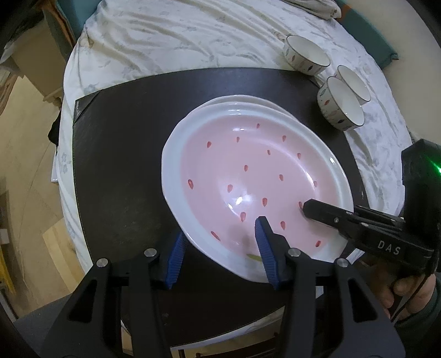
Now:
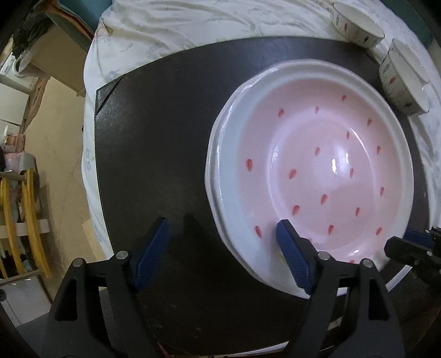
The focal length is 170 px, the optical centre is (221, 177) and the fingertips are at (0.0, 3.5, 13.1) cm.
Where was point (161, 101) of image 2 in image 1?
[131, 118]
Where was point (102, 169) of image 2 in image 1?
[78, 172]
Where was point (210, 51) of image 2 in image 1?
[174, 78]
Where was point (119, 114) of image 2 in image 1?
[95, 126]
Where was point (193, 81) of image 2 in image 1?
[158, 103]
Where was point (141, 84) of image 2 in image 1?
[115, 102]
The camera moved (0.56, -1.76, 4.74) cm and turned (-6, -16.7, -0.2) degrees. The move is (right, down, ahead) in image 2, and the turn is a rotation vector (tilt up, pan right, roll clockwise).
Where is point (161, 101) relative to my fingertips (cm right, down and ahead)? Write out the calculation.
In image 1: (131, 118)
Lens distortion: too large to triangulate
Estimated depth ≈ 16.4 cm
Right of the camera ≈ -6.6 cm
Down from the camera ≈ -8.2 cm
Offset = (right, down, depth) − fingertips = (-6.6, -8.2, 16.4) − (0.0, 3.5, 13.1) = (-6.6, -11.7, 3.3) cm
Between the fingers? no
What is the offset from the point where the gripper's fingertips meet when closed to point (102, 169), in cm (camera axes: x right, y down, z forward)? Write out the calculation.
In image 1: (78, 172)
Lens distortion: too large to triangulate
Estimated depth ≈ 16.1 cm
Right of the camera ≈ -13.7 cm
Down from the camera ≈ -0.9 cm
Offset = (right, down, depth) − fingertips = (-13.7, -0.9, 16.1) − (0.0, 3.5, 13.1) = (-13.7, -4.4, 3.0) cm
Between the fingers? no
